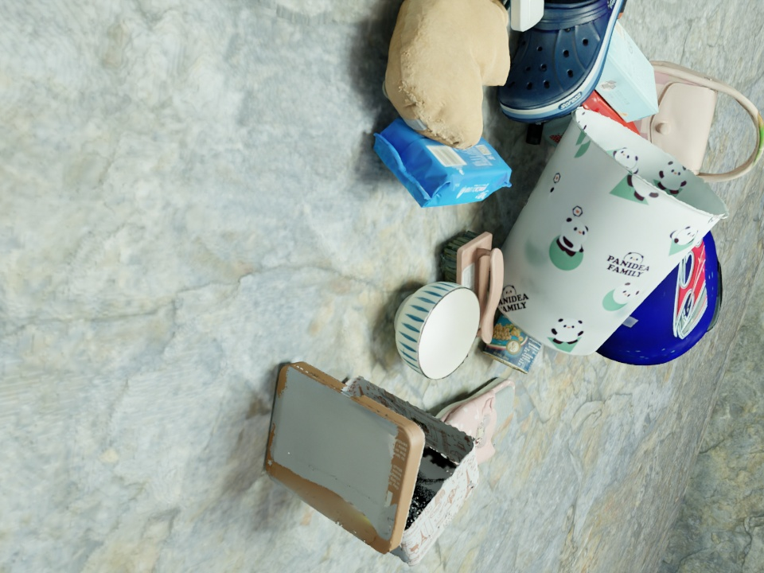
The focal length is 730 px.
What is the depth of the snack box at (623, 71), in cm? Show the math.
Edge pixels: (609, 45), (657, 112)
Actual size across the line of sight ≈ 11.1 cm
Apparent size = √((657 - 609)² + (112 - 45)²) = 82 px
Distance from the camera = focal length × actual size / apparent size = 730 × 11.1 / 82 = 98.8 cm
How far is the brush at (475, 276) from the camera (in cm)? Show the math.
Edge pixels: (443, 248), (492, 333)
Actual size across the line of sight ≈ 12.5 cm
Apparent size = √((492 - 443)² + (333 - 248)²) = 98 px
Distance from the camera = focal length × actual size / apparent size = 730 × 12.5 / 98 = 93.1 cm
